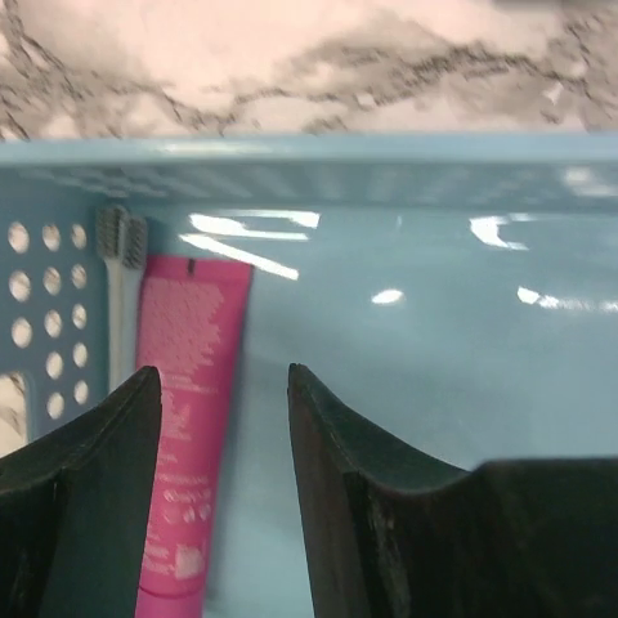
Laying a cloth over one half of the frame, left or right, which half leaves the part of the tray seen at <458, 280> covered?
right
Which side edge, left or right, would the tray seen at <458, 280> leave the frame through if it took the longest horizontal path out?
left
